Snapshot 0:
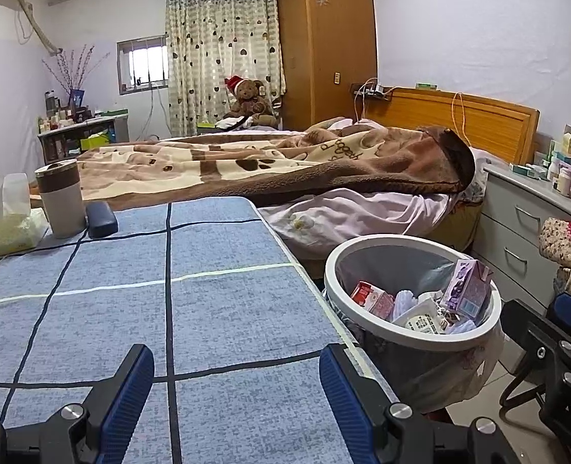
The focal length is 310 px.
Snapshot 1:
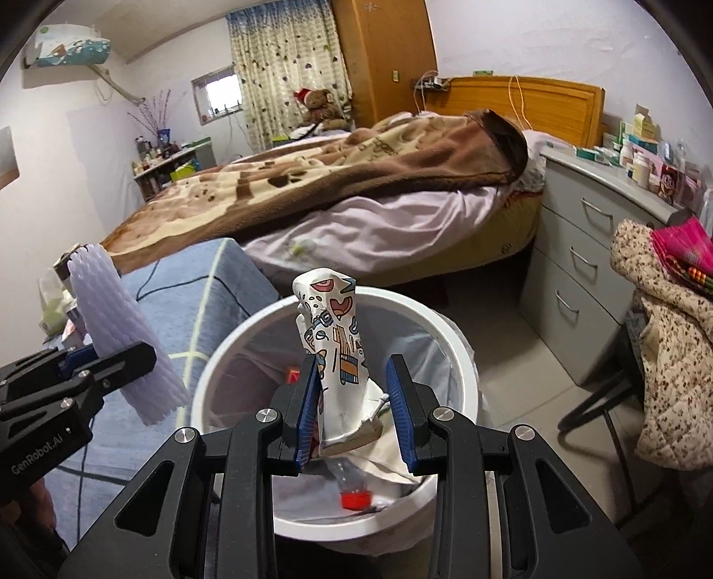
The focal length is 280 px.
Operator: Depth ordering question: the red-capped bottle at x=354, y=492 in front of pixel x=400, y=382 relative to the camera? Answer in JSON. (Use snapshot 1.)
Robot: {"estimate": false}
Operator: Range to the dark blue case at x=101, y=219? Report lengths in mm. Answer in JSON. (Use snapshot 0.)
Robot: {"estimate_mm": 483}
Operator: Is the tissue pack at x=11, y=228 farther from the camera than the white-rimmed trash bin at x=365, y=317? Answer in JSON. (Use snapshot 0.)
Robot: {"estimate": true}
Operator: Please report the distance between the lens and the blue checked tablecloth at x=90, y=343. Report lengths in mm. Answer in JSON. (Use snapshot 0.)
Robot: {"estimate_mm": 246}
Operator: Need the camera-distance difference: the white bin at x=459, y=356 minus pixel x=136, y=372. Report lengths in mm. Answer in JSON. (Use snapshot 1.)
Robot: {"estimate_mm": 92}
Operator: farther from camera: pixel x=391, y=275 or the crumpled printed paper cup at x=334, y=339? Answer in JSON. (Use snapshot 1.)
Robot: {"estimate": "pixel x=391, y=275"}
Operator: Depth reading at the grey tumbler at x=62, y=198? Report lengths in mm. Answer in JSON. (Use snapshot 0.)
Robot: {"estimate_mm": 443}
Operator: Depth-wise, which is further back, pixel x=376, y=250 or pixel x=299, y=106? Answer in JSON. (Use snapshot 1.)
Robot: {"estimate": "pixel x=299, y=106"}
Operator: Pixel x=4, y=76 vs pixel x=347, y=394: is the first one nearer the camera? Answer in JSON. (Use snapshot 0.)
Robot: {"estimate": false}
